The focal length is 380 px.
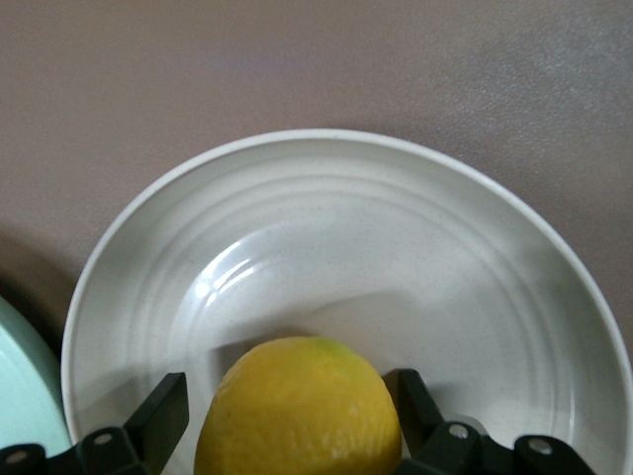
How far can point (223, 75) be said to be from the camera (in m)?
0.146

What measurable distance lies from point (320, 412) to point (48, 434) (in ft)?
0.475

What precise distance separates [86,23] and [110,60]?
1.8 centimetres

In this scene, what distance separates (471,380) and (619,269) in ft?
0.211

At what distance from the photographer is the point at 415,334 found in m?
0.141

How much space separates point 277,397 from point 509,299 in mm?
84

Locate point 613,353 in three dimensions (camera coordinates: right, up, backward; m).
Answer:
(0.092, -0.036, -0.119)

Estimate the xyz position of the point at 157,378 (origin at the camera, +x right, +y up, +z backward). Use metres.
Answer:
(-0.067, -0.058, -0.158)

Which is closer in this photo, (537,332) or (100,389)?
(537,332)

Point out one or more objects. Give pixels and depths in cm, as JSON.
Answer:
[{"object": "beige-pink plate", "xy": [326, 198], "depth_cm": 13.6}, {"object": "yellow lemon", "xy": [298, 417], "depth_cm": 9.9}]

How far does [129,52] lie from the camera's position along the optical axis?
151 mm

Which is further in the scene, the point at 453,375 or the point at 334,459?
the point at 453,375

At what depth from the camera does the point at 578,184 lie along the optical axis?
0.130m

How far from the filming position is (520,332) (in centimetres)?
13.1

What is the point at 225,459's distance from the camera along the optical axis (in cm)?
9.9

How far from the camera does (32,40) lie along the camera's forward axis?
0.158m

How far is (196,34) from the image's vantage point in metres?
0.146

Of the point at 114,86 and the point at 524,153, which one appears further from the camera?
the point at 114,86
